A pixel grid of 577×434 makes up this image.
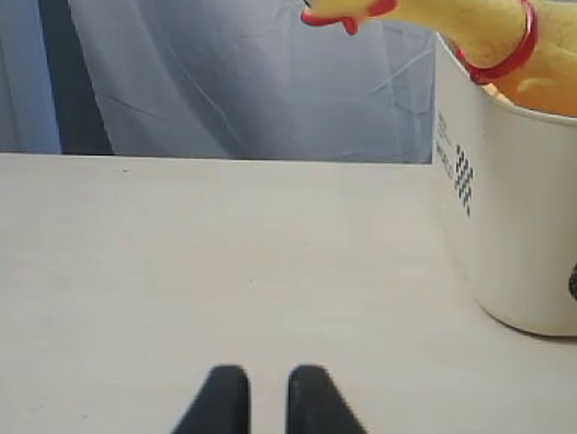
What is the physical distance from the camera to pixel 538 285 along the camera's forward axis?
1.443 feet

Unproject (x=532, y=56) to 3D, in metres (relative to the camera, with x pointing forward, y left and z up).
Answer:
(0.423, -0.136, 0.089)

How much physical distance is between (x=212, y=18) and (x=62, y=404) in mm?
559

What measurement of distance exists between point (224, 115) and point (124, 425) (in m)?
0.593

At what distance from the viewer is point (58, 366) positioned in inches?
17.09

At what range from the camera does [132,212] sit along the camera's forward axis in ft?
1.997

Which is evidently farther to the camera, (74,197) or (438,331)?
(74,197)

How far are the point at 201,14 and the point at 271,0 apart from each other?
0.093 meters

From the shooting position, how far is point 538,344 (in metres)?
0.459

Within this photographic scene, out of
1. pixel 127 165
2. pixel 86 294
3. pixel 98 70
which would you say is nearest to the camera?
pixel 86 294

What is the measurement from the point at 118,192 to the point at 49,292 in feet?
0.512

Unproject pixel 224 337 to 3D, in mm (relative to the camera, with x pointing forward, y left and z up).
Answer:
(462, 40, -75)

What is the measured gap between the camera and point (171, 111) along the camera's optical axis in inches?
38.14

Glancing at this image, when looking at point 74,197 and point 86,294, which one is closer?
point 86,294

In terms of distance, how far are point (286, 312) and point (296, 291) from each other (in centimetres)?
2.6

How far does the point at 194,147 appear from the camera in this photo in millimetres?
984

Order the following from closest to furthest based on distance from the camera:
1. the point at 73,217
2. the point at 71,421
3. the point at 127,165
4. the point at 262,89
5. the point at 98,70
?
the point at 71,421 < the point at 73,217 < the point at 127,165 < the point at 262,89 < the point at 98,70

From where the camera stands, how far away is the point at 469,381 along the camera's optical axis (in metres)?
0.429

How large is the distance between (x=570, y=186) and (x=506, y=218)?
4.8 centimetres

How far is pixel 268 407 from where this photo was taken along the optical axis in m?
0.408

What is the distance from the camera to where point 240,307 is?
48.9cm

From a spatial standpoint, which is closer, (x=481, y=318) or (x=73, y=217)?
(x=481, y=318)

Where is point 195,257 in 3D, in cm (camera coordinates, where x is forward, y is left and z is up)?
(54.7, 6.9, -3.0)
